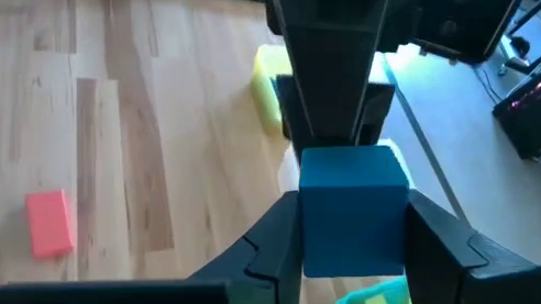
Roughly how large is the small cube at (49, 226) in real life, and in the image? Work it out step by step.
True size ≈ 6.2 cm
Endpoints: (44, 192), (54, 256)
Size in the image = √((54 − 44)² + (256 − 192)²) = 65 px
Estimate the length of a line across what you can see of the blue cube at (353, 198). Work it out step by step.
True size ≈ 3.8 cm
Endpoints: (352, 147), (355, 276)
Size in the image = √((355 − 352)² + (276 − 147)²) = 129 px
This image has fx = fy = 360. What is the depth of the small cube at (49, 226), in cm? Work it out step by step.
Distance = focal length × true size / size in the image = 360 × 6.2 / 65 = 34.3 cm
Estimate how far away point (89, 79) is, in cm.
44.2
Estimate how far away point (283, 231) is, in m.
0.078
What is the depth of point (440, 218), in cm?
8.3
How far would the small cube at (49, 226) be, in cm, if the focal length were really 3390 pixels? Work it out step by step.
Distance = focal length × true size / size in the image = 3390 × 6.2 / 65 = 323.4 cm
